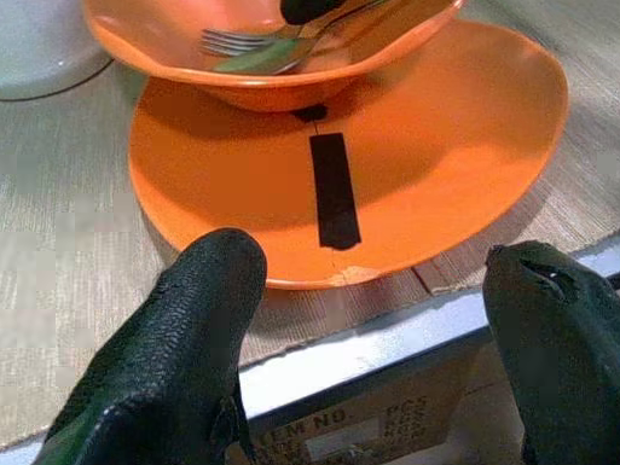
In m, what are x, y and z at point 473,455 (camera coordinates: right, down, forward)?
(0.260, 0.356, 0.787)

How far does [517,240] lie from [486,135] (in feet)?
0.20

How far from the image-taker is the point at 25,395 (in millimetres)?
177

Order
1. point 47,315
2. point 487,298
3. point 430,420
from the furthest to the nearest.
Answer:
1. point 430,420
2. point 47,315
3. point 487,298

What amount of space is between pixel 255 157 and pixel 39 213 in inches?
3.99

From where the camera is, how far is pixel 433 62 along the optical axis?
0.874 ft

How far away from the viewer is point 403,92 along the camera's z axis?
256 mm

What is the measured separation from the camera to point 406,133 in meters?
0.24

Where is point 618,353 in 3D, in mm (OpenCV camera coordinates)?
(39, 15, 61)

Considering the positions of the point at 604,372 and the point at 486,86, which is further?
the point at 486,86

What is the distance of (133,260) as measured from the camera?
208mm

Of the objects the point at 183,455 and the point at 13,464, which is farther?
the point at 13,464

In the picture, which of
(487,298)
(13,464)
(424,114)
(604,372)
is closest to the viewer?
(604,372)

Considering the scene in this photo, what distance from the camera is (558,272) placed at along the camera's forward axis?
7.8 cm

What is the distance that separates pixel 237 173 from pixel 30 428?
124mm

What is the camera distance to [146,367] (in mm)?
62

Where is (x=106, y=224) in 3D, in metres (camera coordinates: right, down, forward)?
(-0.090, -0.004, 0.222)

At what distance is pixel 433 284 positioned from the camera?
18.8 cm

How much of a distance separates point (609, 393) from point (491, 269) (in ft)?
0.14

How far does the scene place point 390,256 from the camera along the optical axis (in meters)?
0.19

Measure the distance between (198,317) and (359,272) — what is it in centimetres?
11.6

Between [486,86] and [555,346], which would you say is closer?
[555,346]
